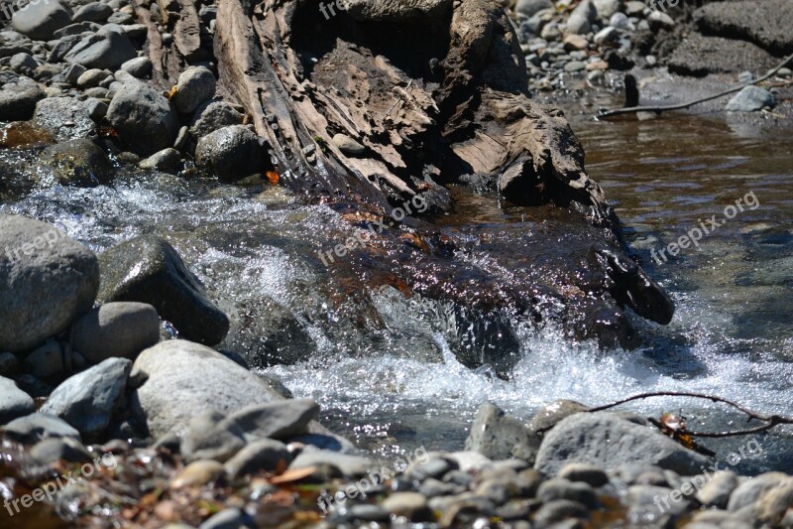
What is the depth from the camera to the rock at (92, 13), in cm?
897.7
